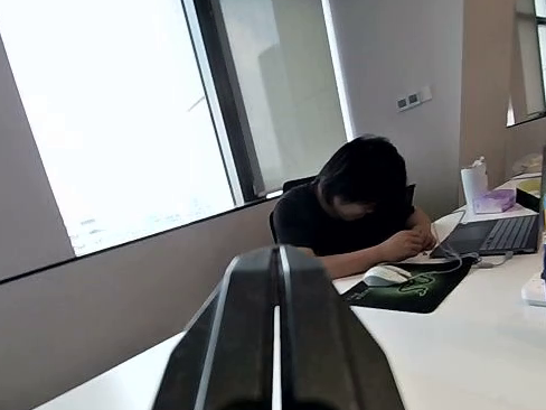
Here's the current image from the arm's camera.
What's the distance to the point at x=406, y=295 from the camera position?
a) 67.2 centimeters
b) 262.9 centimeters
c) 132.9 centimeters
a
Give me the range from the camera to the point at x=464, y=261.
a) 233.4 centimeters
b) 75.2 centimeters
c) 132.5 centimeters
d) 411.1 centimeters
b
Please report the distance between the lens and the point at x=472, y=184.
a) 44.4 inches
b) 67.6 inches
a
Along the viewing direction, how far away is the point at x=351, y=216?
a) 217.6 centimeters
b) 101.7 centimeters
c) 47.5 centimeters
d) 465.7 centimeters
b
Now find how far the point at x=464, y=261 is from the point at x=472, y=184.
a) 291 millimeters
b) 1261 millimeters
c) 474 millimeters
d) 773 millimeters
c
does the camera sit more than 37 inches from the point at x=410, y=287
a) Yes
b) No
b
